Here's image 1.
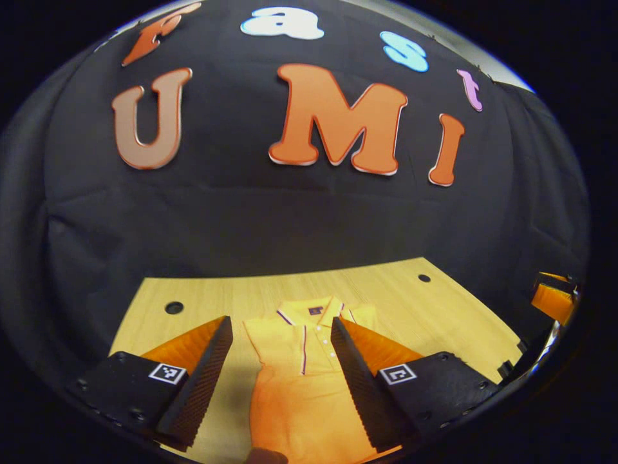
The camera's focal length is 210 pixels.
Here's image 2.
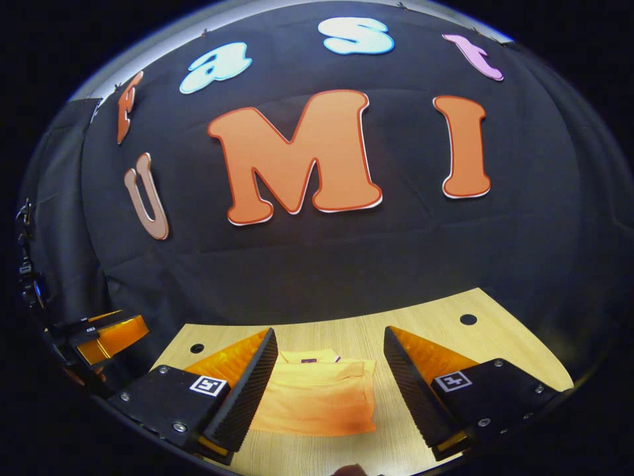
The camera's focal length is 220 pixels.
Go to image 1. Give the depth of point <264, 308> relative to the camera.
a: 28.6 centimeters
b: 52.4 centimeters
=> b
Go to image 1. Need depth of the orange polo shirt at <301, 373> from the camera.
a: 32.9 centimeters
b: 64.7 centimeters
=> a
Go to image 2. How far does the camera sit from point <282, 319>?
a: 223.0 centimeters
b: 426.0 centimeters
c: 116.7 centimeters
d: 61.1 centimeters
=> d
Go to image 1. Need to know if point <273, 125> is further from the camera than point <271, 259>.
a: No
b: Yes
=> a
